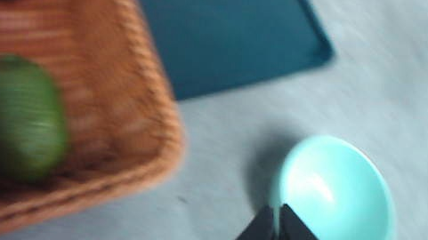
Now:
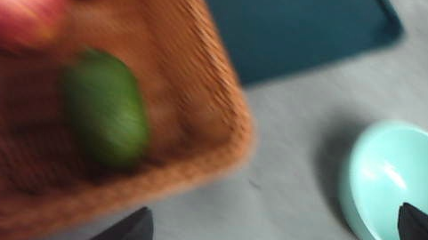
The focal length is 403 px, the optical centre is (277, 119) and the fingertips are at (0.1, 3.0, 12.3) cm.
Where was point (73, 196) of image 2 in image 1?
out of view
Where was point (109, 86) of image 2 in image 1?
[24, 93]
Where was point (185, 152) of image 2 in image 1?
[107, 165]
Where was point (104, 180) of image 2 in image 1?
[12, 195]
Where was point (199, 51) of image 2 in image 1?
[129, 60]
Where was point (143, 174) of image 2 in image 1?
[57, 189]
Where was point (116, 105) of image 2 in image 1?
[31, 114]
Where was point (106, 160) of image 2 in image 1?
[15, 174]
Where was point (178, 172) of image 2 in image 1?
[98, 186]
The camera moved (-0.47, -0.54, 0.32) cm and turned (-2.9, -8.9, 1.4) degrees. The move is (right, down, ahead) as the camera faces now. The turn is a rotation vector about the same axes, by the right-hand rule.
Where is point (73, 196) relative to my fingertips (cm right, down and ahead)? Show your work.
In image 1: out of view, so can't triangulate
Depth ≈ 25.7 cm
Right of the camera ≈ -12.9 cm
Down from the camera ≈ 4.8 cm
From the fingertips = (right, down, depth) − fingertips = (-12.9, 4.8, 25.7) − (0.1, 3.0, 12.3) = (-13.0, 1.8, 13.4) cm
Is that point where the fingertips would close? no
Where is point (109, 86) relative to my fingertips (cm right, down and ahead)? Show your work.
In image 1: (24, 93)
Lens distortion: small
Without the rotation = (24, 93) rotated by (2.9, 8.9, -1.4) degrees = (103, 80)
Disparity in x = 103 − 109 = -6 px, too small to triangulate
Depth ≈ 26.9 cm
Right of the camera = (x − centre x) × depth / focal length = (109 − 277) × 26.9 / 403 = -11.2 cm
Down from the camera = (y − centre y) × depth / focal length = (86 − 119) × 26.9 / 403 = -2.2 cm
From the fingertips = (right, down, depth) − fingertips = (-11.2, -2.2, 26.9) − (0.1, 3.0, 12.3) = (-11.3, -5.2, 14.6) cm
Is that point where the fingertips would close? no
